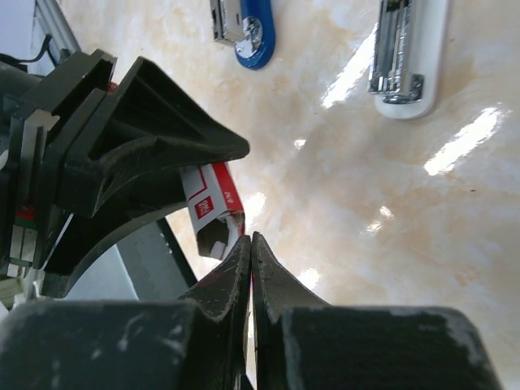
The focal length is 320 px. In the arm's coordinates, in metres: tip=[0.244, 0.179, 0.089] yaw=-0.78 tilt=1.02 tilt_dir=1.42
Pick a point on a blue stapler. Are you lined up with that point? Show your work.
Blue stapler: pixel (242, 22)
Going straight down, the gripper lands at: (338, 219)
Gap right in the image ≈ -0.072 m
Gap up in the image ≈ 0.137 m
Image right, in the arm's axes = (cos(yaw), sin(yaw)) = (cos(-0.78), sin(-0.78)) = (0.711, -0.703)
Image up, in the arm's axes = (-sin(yaw), cos(yaw)) = (0.703, 0.711)
Move = gap right × image right + gap up × image up = -0.072 × (0.711, -0.703) + 0.137 × (0.703, 0.711) = (0.045, 0.148) m
Target = tip + move = (0.244, 0.179) + (0.045, 0.148) = (0.289, 0.327) m
Length of the move = √(0.045² + 0.148²) = 0.155 m
Lined up (within 0.02 m)? 0.155 ≥ 0.02, so no
